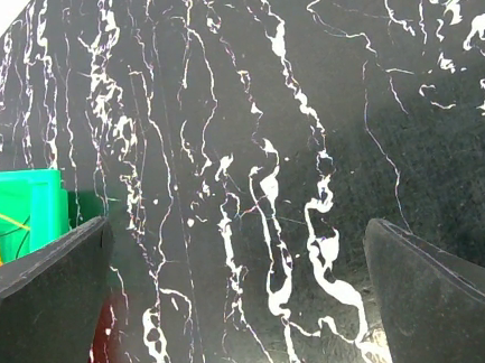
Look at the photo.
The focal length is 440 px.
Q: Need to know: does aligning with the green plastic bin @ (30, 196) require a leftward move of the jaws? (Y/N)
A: Y
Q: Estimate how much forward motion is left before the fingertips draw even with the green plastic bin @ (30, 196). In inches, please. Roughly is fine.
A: 7
